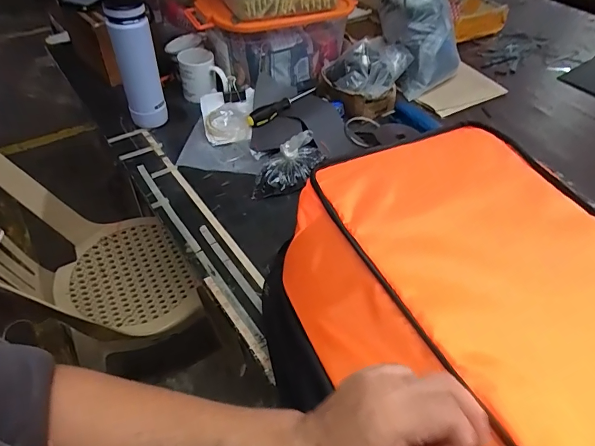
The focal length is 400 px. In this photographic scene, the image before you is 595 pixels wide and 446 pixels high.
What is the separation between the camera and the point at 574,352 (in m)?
0.36

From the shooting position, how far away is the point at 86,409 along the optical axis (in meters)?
0.34

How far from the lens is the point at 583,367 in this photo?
13.93 inches

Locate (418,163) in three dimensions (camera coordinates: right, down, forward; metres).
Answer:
(0.154, -0.076, 0.513)

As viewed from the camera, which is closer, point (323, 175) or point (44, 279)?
point (323, 175)

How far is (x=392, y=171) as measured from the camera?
49.7 cm

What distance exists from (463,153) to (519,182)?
0.07 metres

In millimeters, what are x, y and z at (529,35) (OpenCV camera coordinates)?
(695, -562, 1204)

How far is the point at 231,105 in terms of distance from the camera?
0.88 meters

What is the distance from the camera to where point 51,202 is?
1000mm

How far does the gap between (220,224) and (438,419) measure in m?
0.49

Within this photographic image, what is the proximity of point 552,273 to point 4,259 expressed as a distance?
3.134ft

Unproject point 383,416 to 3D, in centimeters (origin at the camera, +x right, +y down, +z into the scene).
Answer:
(5.7, 12.9, 26.9)

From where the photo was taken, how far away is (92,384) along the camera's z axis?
0.36 meters

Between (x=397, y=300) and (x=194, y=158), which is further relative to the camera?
(x=194, y=158)

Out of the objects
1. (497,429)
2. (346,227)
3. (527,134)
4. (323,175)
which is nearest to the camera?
(497,429)

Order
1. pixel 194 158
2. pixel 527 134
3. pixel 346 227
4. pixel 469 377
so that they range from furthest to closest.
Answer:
pixel 527 134, pixel 194 158, pixel 346 227, pixel 469 377

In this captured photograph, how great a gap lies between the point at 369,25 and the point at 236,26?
1.418ft

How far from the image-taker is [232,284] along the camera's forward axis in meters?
0.61

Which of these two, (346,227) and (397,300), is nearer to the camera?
(397,300)

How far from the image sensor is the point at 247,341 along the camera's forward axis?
54.8 centimetres

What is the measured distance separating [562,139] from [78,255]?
1.20 m

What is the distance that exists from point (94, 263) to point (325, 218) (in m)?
0.82
